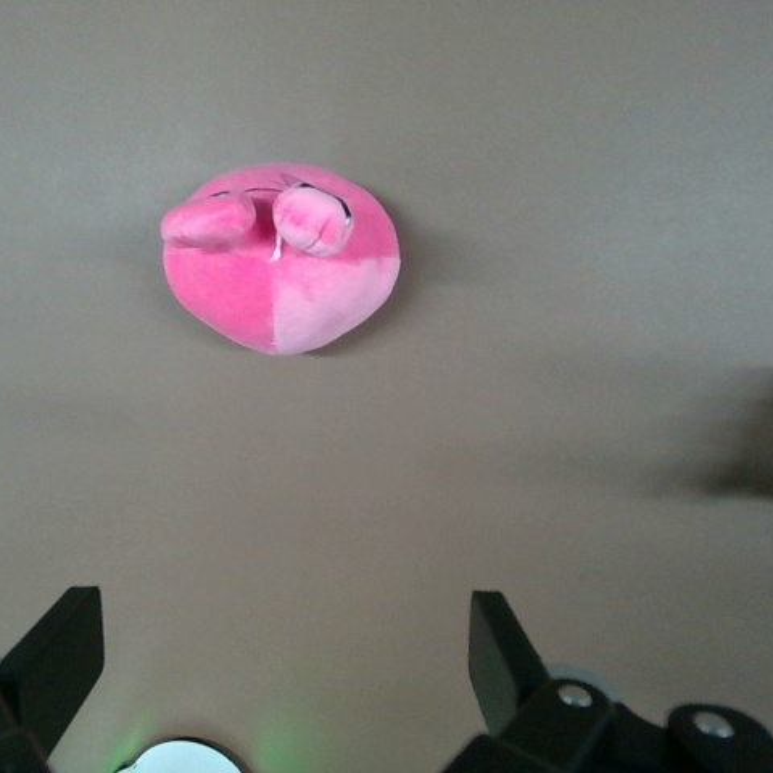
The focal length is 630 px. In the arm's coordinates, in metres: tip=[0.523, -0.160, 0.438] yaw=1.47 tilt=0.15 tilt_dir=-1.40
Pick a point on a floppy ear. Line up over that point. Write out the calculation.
Floppy ear: pixel (213, 221)
Spot straight below the gripper: (382, 401)
Gap right in the image ≈ -0.092 m
Gap up in the image ≈ 0.140 m
Image right, in the arm's axes = (cos(yaw), sin(yaw)) = (cos(1.47), sin(1.47)) = (0.101, 0.995)
Image up, in the arm's axes = (-sin(yaw), cos(yaw)) = (-0.995, 0.101)
Move = gap right · image right + gap up · image up = -0.092 · (0.101, 0.995) + 0.140 · (-0.995, 0.101) = (-0.149, -0.077) m
Target = tip + move = (0.523, -0.160) + (-0.149, -0.077) = (0.374, -0.237) m
Length of the move = √((-0.149)² + (-0.077)²) = 0.168 m
Lined up to begin with (within 0.02 m)? 0.168 ≥ 0.02, so no
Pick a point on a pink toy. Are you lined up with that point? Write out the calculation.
Pink toy: pixel (281, 253)
Spot straight below the gripper: (382, 401)
Gap right in the image ≈ -0.059 m
Gap up in the image ≈ 0.123 m
Image right, in the arm's axes = (cos(yaw), sin(yaw)) = (cos(1.47), sin(1.47)) = (0.101, 0.995)
Image up, in the arm's axes = (-sin(yaw), cos(yaw)) = (-0.995, 0.101)
Move = gap right · image right + gap up · image up = -0.059 · (0.101, 0.995) + 0.123 · (-0.995, 0.101) = (-0.128, -0.046) m
Target = tip + move = (0.523, -0.160) + (-0.128, -0.046) = (0.395, -0.206) m
Length of the move = √((-0.128)² + (-0.046)²) = 0.136 m
Lined up (within 0.02 m)? 0.136 ≥ 0.02, so no
